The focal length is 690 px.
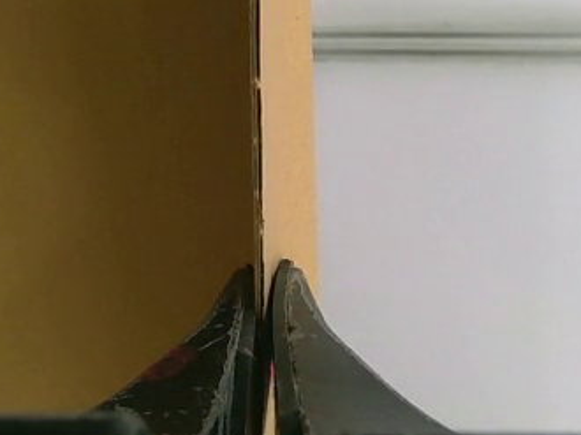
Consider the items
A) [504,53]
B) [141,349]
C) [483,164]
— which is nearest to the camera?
[141,349]

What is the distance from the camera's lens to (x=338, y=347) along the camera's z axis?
10.0cm

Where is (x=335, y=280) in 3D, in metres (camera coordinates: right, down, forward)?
(0.044, 0.062, 0.681)

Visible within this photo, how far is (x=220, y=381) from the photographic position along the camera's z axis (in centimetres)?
8.7

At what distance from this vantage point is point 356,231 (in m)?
0.705

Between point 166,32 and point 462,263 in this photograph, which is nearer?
point 166,32

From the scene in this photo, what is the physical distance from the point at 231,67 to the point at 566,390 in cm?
55.5

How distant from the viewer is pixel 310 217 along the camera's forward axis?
155 mm

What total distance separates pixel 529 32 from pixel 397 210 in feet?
0.886

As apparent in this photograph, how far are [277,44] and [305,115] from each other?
0.069 ft

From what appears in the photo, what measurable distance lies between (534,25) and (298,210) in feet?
2.361

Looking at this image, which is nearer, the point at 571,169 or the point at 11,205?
the point at 11,205

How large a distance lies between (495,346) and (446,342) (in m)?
0.044

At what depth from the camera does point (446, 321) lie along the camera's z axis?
643 mm

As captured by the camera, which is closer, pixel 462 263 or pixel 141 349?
pixel 141 349

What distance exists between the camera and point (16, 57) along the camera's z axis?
175 millimetres

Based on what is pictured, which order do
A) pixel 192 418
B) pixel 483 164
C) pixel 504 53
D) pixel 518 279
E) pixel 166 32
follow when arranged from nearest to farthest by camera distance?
pixel 192 418, pixel 166 32, pixel 518 279, pixel 483 164, pixel 504 53

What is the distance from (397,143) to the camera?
75.6 centimetres

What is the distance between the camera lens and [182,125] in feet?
0.567

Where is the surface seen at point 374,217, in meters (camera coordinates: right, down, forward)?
(0.086, 0.000, 0.710)

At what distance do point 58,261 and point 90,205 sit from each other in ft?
0.063

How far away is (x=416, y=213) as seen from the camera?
0.703 m

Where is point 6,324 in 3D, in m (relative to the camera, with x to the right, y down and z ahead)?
(-0.080, 0.030, 0.194)
